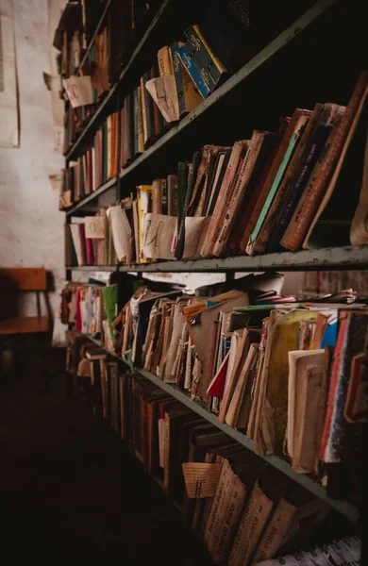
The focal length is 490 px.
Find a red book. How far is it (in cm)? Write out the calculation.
Location: (333, 383)
Edges: (322, 458), (346, 317)
Apparent size = √((346 - 322)² + (458 - 317)²) = 143 px
Real size ≈ 21.1 cm
Distance = focal length × real size / apparent size = 490 × 21.1 / 143 = 72.3 cm
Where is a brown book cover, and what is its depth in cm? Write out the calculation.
Location: (259, 193)
Edges: (237, 251), (286, 118)
Apparent size = √((286 - 237)² + (251 - 118)²) = 142 px
Real size ≈ 27.3 cm
Distance = focal length × real size / apparent size = 490 × 27.3 / 142 = 94.2 cm
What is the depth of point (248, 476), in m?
1.043
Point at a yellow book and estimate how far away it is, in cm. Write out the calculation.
Location: (279, 377)
Edges: (268, 451), (291, 311)
Apparent size = √((291 - 268)² + (451 - 311)²) = 142 px
Real size ≈ 24.6 cm
Distance = focal length × real size / apparent size = 490 × 24.6 / 142 = 84.9 cm
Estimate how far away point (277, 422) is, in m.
0.848
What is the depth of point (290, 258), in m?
0.848
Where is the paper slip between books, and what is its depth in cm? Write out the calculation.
Location: (120, 233)
Edges: (115, 207), (126, 262)
Apparent size = √((126 - 115)² + (262 - 207)²) = 56 px
Real size ≈ 18.4 cm
Distance = focal length × real size / apparent size = 490 × 18.4 / 56 = 161.0 cm
